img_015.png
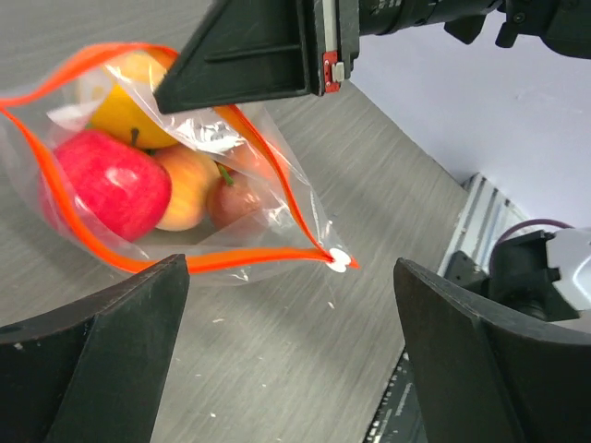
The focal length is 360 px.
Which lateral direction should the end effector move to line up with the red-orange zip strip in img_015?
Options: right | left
left
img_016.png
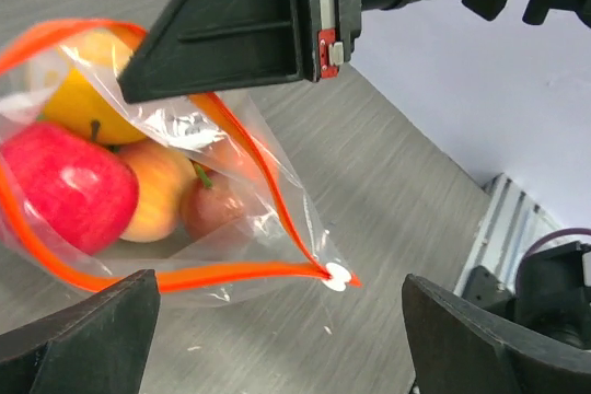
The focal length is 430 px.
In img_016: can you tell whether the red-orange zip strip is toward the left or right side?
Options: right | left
left
